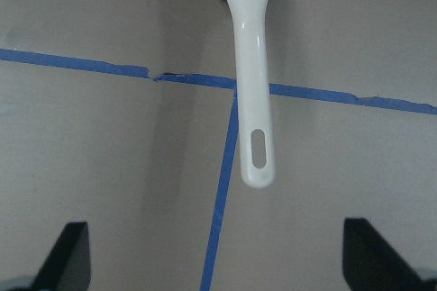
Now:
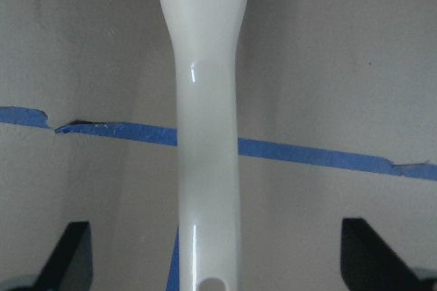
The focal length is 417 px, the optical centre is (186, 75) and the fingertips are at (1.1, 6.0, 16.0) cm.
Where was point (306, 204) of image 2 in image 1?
[305, 124]
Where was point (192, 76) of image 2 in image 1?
[243, 30]
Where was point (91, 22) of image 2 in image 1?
[176, 13]
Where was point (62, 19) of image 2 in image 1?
[160, 12]
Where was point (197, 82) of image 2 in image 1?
[246, 34]
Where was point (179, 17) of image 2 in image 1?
out of view
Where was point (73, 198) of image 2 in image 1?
[162, 123]
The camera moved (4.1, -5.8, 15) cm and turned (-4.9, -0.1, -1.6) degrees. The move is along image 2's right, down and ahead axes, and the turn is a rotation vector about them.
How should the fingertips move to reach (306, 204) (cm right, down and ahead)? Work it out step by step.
Match in image 1: (305, 124)
Lens distortion: small
Without the rotation = (305, 124) rotated by (4.9, 0.1, 1.6) degrees = (304, 91)
Disparity in y = 91 − 204 = -113 px
Pixels from centre = 91 − 75 = 16 px
Depth = (focal length × move down − pixels from centre × move ahead) / disparity = (417 × (-5.8) − 16 × 15) / (-113) = (-2418.6 − 240) / (-113) = -2658.6 / (-113) = 23.5 cm
Right of the camera = (x − centre x) × depth / focal length = (306 − 186) × 23.5 / 417 = 6.8 cm
Down from the camera = (y − centre y) × depth / focal length = (204 − 75) × 23.5 / 417 = 7.3 cm
From the fingertips = (right, down, depth) − fingertips = (6.8, 7.3, 23.5) − (1.1, 6.0, 16.0) = (5.7, 1.3, 7.5) cm
Is that point where the fingertips would close? no
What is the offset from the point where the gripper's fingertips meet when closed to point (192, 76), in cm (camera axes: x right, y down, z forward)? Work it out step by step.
Match in image 1: (243, 30)
Lens distortion: small
Without the rotation = (243, 30) rotated by (4.9, 0.1, 1.6) degrees = (246, -5)
Disparity in y = -5 − 76 = -81 px
Pixels from centre = -5 − 75 = -80 px
Depth = (focal length × move down − pixels from centre × move ahead) / disparity = (417 × (-5.8) − (-80) × 15) / (-81) = (-2418.6 − (-1200)) / (-81) = -1218.6 / (-81) = 15.0 cm
Right of the camera = (x − centre x) × depth / focal length = (192 − 186) × 15.0 / 417 = 0.2 cm
Down from the camera = (y − centre y) × depth / focal length = (76 − 75) × 15.0 / 417 = 0.0 cm
From the fingertips = (right, down, depth) − fingertips = (0.2, 0.0, 15.0) − (1.1, 6.0, 16.0) = (-0.9, -6.0, -1.0) cm
Is that point where the fingertips would close? no
